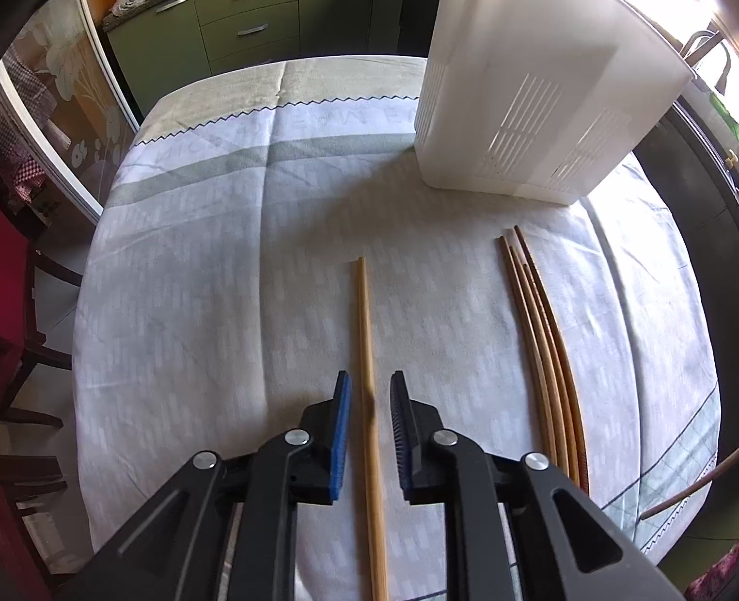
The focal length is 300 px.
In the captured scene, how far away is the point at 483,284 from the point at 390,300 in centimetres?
5.4

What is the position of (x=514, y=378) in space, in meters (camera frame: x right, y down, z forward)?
(0.077, 0.041, 0.141)

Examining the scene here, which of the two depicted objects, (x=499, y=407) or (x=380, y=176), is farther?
(x=380, y=176)

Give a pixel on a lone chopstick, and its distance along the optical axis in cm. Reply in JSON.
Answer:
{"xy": [367, 359], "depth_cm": 13.8}

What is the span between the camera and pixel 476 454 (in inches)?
2.70

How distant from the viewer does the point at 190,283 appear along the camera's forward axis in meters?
0.145

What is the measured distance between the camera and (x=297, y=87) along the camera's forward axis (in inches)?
8.34

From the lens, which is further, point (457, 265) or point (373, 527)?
point (457, 265)

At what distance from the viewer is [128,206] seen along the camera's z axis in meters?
0.159

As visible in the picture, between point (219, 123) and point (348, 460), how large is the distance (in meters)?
0.256

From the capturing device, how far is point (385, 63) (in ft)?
0.782

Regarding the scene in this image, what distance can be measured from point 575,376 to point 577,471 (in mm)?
58

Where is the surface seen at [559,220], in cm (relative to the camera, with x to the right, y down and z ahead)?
(13.9, -5.9, 18.0)

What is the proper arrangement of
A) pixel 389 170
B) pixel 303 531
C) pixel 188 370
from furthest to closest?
pixel 389 170 → pixel 188 370 → pixel 303 531

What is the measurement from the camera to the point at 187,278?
0.146 metres

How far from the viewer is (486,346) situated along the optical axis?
145 mm

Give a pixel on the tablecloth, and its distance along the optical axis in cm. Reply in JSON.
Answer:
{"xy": [202, 282], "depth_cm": 14.6}

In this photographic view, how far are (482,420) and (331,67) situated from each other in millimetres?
321

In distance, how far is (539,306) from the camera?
15.3cm
